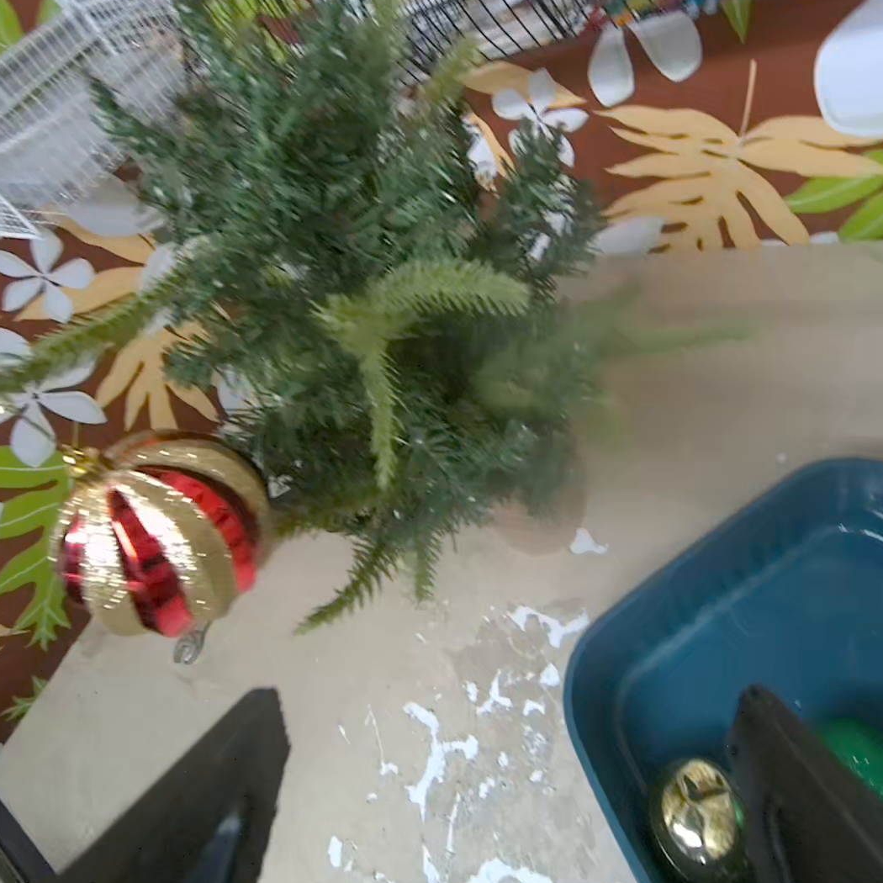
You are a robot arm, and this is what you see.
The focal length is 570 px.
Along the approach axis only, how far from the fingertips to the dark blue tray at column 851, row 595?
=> About 8.3 inches.
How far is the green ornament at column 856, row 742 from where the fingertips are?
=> About 11.0 inches.
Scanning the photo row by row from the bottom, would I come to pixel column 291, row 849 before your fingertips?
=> Yes.
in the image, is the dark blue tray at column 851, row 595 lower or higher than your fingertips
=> Higher.
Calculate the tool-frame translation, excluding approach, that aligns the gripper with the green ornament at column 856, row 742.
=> Right by 6.9 inches and down by 7.2 inches.
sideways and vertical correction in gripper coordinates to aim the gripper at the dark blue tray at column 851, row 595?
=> Right by 8.6 inches and down by 7.0 inches.
